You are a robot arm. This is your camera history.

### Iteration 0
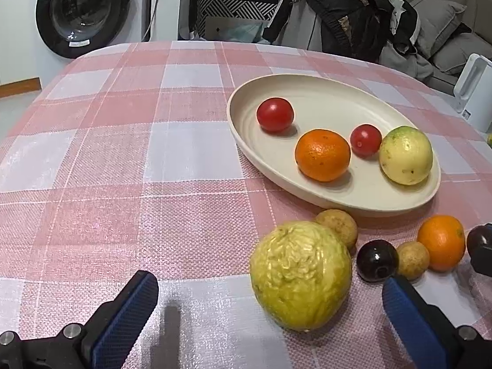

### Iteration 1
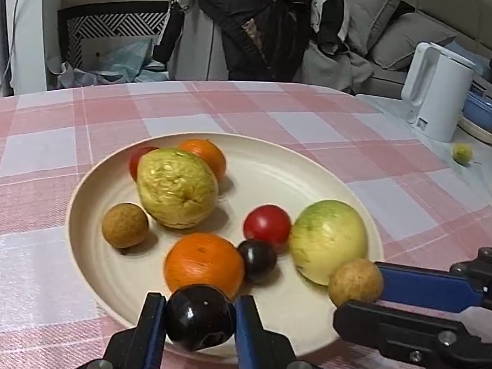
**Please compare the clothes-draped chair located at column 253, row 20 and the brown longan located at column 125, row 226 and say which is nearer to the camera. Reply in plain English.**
The brown longan is nearer the lens.

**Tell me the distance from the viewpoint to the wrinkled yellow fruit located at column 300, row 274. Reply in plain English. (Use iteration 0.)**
About 0.102 m.

